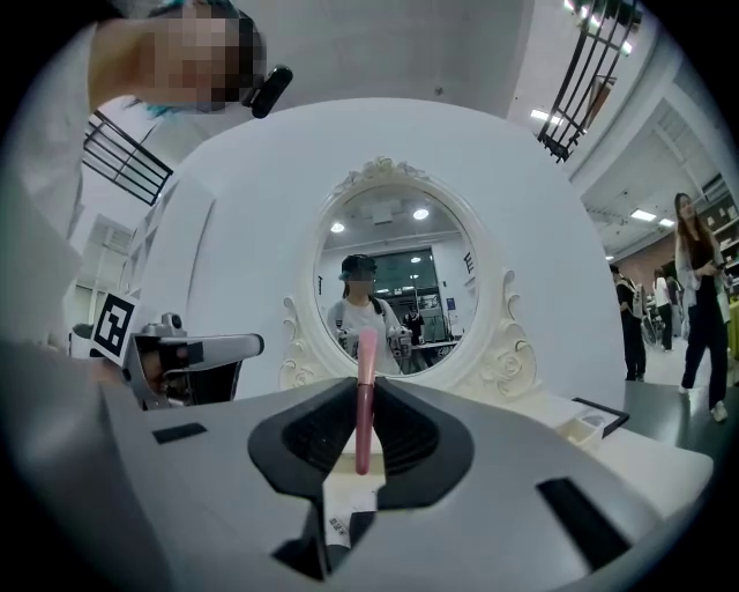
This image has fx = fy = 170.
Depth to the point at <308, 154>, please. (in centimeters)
63.2

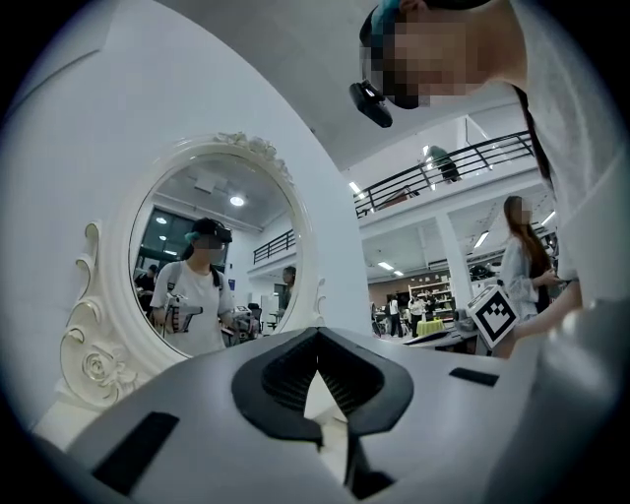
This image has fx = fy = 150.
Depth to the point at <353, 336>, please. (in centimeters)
9.0

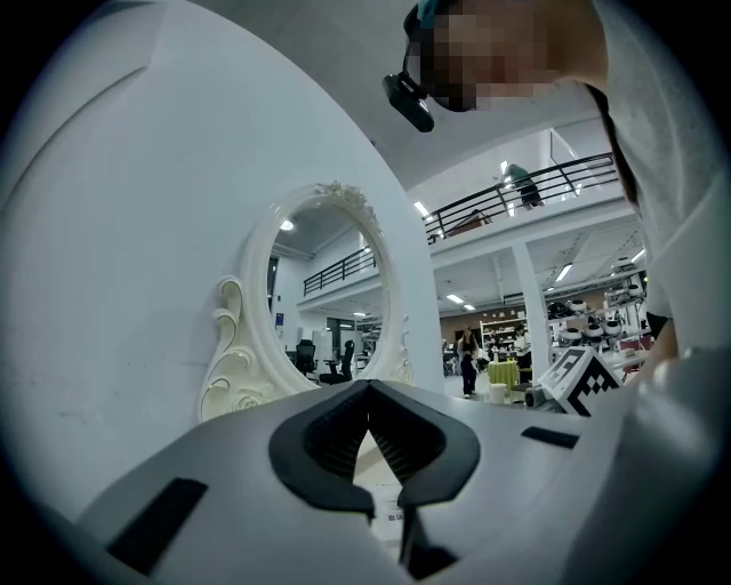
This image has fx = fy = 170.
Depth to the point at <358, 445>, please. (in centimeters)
8.3

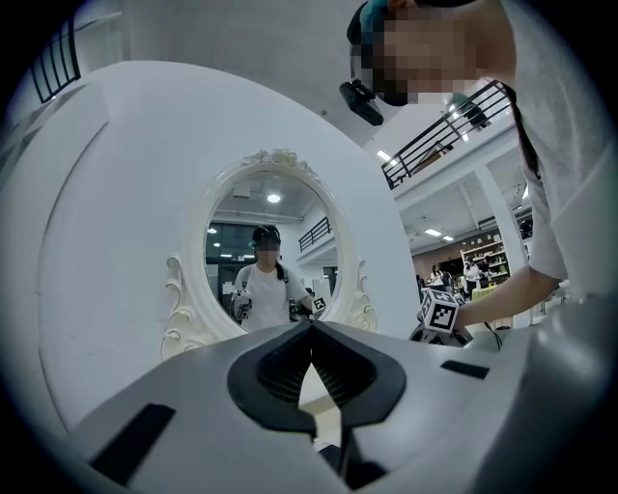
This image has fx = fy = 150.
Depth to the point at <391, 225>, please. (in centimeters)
80.3

